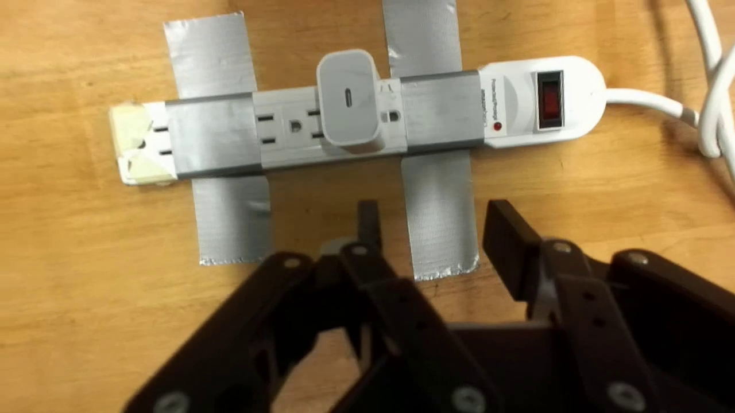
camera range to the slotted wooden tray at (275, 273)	slotted wooden tray not found
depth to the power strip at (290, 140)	9.6 inches
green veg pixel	not in this picture
